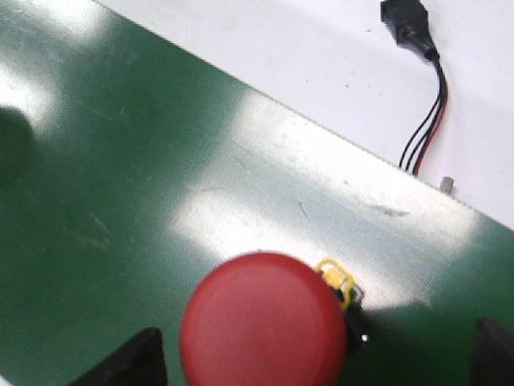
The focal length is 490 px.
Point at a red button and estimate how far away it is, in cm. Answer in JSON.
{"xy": [262, 339], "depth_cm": 10.0}
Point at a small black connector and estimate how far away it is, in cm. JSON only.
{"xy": [403, 17], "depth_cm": 26.9}
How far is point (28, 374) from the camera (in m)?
0.19
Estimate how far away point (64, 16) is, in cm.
22.4
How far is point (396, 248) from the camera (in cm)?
18.2
